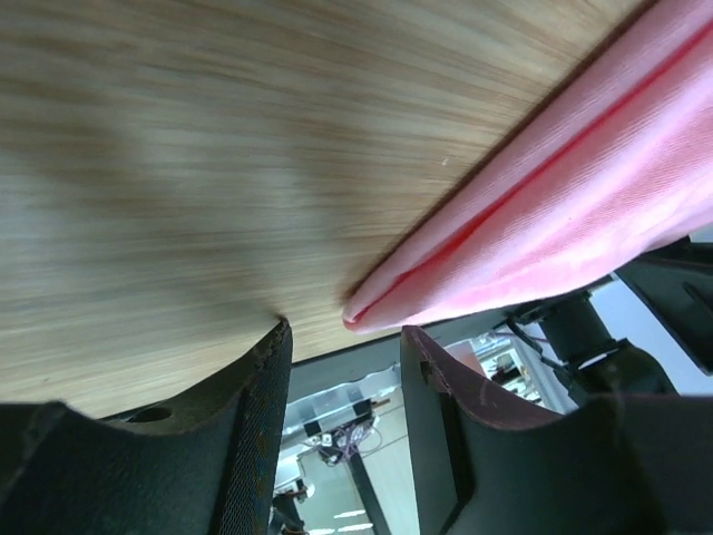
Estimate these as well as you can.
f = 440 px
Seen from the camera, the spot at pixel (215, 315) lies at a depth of 0.12 meters.
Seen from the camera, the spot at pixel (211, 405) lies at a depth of 0.07 meters.
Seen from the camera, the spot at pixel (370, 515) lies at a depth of 2.13 meters.
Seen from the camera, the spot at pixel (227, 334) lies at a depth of 0.14 meters.
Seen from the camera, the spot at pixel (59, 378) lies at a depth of 0.11 meters.
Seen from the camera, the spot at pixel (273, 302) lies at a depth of 0.13 meters.
